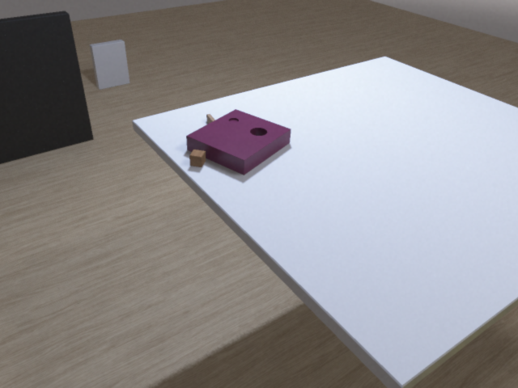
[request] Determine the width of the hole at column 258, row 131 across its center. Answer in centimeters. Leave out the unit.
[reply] 4.2
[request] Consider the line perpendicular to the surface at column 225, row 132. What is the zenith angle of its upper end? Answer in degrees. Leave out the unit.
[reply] 0
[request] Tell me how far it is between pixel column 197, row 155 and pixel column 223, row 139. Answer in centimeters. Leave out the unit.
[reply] 8.3
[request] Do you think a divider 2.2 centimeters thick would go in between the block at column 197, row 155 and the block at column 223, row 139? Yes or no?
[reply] no
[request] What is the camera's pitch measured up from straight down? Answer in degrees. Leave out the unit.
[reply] 54
